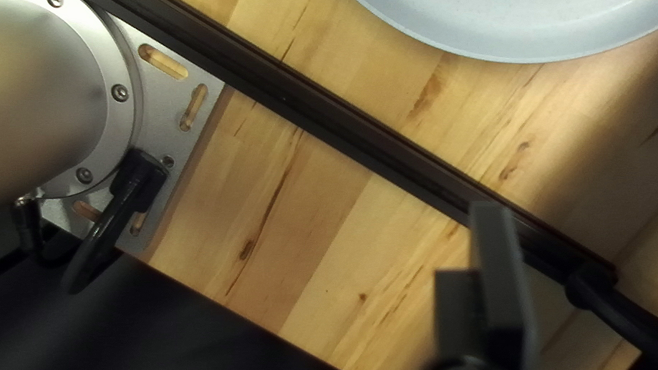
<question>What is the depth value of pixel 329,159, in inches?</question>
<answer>About 16.9 in</answer>
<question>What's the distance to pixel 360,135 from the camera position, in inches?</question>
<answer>About 15.8 in</answer>
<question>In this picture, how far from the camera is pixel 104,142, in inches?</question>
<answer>About 17.6 in</answer>
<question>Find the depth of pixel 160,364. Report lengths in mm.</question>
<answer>About 482 mm</answer>
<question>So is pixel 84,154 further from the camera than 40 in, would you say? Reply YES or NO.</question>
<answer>NO</answer>
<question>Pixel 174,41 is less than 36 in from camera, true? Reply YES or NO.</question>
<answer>YES</answer>
